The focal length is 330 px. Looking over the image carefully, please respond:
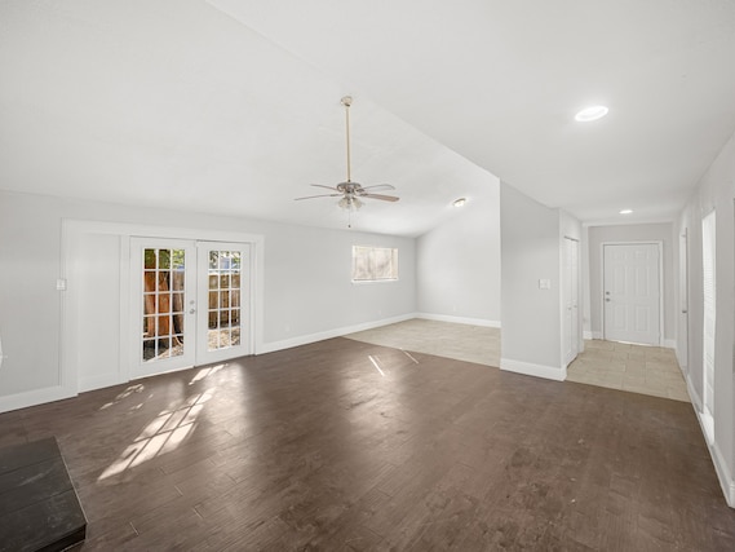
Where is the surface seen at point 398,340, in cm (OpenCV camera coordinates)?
(66, 134, 674)

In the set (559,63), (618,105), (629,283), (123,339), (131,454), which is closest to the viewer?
(559,63)

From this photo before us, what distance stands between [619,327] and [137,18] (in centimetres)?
783

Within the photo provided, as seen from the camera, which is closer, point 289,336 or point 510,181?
point 510,181

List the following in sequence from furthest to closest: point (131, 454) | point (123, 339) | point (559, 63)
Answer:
point (123, 339)
point (131, 454)
point (559, 63)

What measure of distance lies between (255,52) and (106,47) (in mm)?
942

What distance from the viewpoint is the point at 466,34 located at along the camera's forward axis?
1.17m

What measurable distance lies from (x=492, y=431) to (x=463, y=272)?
5833mm

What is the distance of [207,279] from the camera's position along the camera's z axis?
5290 millimetres

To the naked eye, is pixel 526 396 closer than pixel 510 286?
Yes

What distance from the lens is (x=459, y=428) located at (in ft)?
9.89

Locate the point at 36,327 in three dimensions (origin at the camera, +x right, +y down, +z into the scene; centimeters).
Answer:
(-373, 59, 385)

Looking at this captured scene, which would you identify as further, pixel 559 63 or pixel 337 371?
pixel 337 371

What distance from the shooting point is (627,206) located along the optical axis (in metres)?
4.29

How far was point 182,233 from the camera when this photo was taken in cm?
493

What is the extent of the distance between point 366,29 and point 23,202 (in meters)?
4.61

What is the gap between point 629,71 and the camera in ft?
4.42

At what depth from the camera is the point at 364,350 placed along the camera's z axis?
5992 millimetres

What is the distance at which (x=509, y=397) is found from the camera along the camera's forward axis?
368 centimetres

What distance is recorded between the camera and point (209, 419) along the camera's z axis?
336 cm

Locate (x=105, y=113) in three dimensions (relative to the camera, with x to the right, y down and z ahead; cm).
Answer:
(-218, -136, 282)

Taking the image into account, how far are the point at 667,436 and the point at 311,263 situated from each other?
5.72 meters

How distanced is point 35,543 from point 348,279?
6047mm
